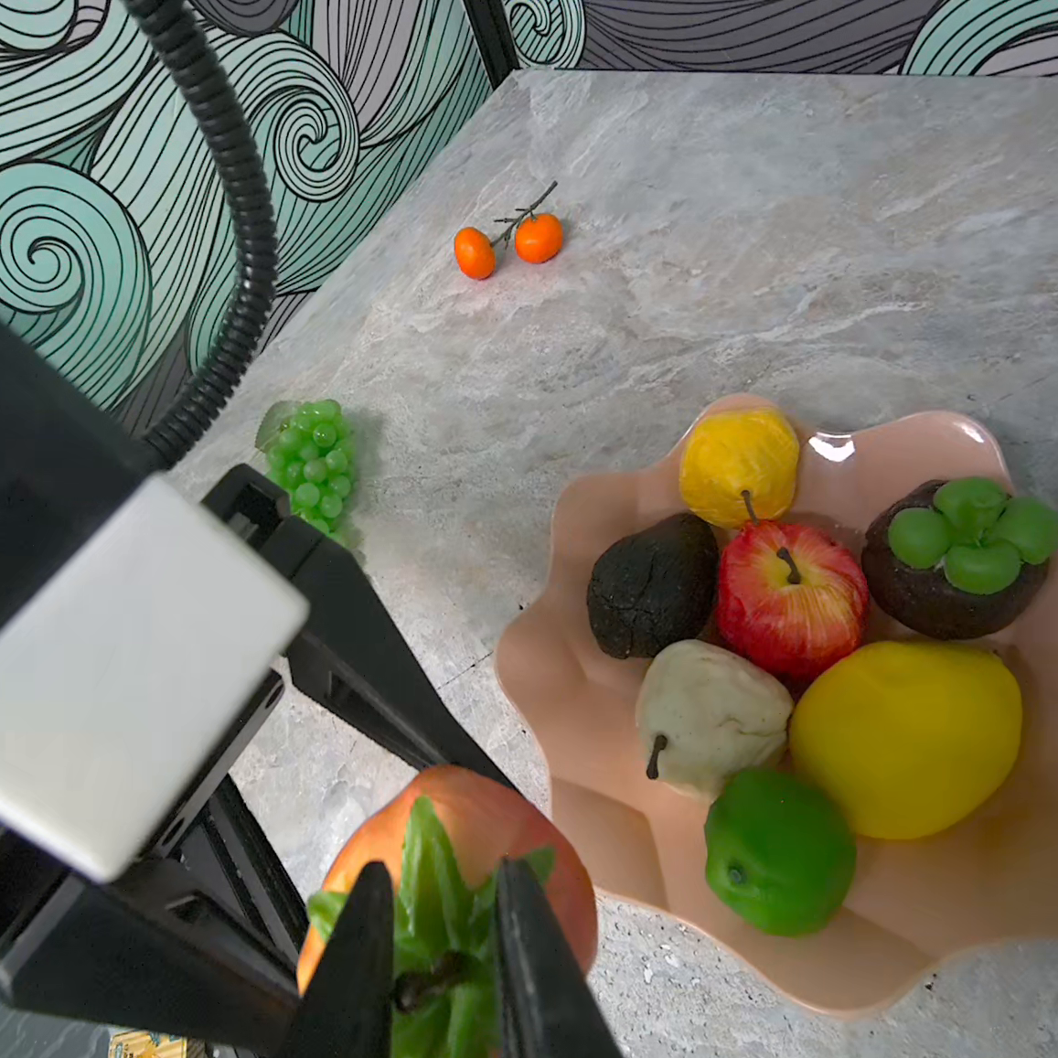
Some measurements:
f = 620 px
Input: I need the fruit bowl at pixel [1052, 866] at the red apple. Do I move it left or right in the picture?
Output: left
Input: Is the width of the yellow fruit at pixel [912, 718] small enough for fingers that open to 6cm?
Output: No
Input: In this photo, would you say the fruit bowl at pixel [1052, 866] is down or up from the red apple?
Output: down
